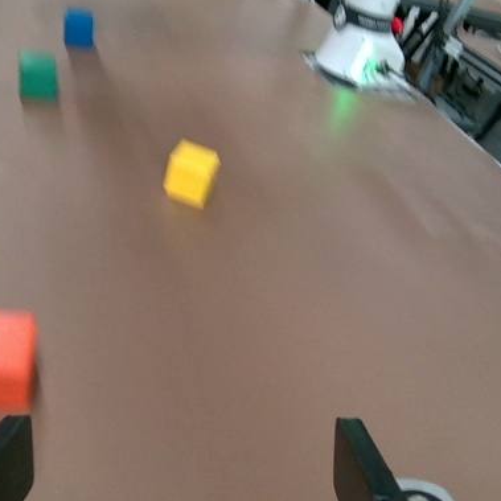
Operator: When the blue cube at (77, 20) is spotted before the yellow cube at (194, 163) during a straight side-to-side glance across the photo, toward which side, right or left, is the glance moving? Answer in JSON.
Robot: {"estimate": "right"}
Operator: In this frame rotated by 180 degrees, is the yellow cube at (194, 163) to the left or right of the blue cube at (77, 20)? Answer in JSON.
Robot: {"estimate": "left"}
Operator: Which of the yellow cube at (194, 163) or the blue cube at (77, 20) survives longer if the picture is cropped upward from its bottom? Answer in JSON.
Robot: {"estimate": "the blue cube"}
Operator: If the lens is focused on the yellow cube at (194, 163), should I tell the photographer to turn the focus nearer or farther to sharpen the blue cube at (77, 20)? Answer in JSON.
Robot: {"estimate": "farther"}
